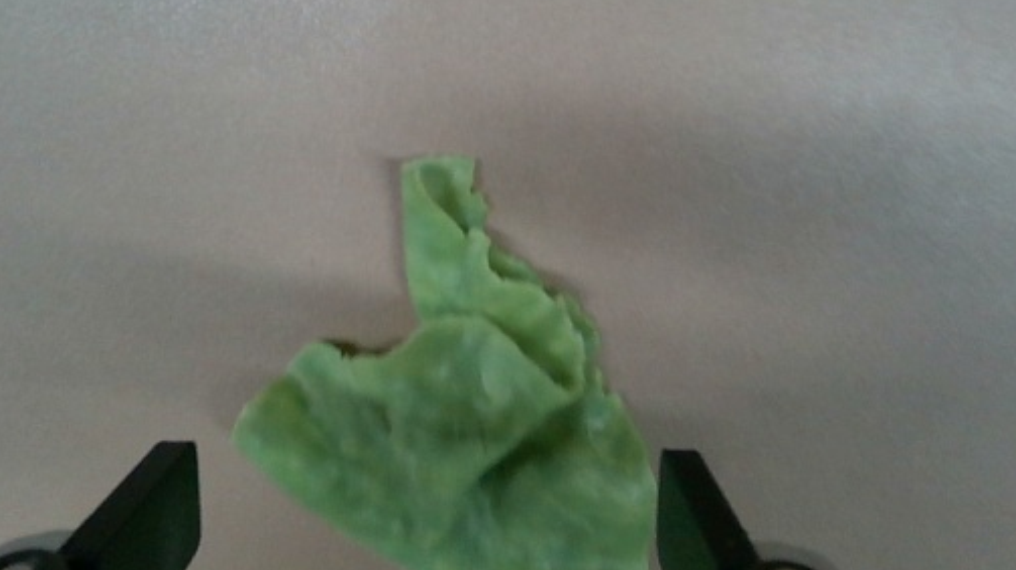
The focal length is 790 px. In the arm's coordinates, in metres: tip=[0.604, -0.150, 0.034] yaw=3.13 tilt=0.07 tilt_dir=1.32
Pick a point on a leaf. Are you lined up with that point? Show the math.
Leaf: at (473, 476)
Going straight down, the gripper lands at: (436, 445)
Error right in the picture: about 0.009 m
Error up in the picture: about -0.008 m
Picture right, in the arm's axes = (cos(yaw), sin(yaw)) = (cos(3.13), sin(3.13)) = (-1.000, 0.012)
Picture up, in the arm's axes = (-sin(yaw), cos(yaw)) = (-0.012, -1.000)
Move = error right * picture right + error up * picture up = 0.009 * (-1.000, 0.012) + (-0.008) * (-0.012, -1.000) = (-0.009, 0.008) m
Target = tip + move = (0.604, -0.150) + (-0.009, 0.008) = (0.595, -0.142) m
Length of the move = sqrt((-0.009)^2 + 0.008^2) = 0.012 m
Lined up (within 0.02 m)? 0.012 < 0.02, so yes
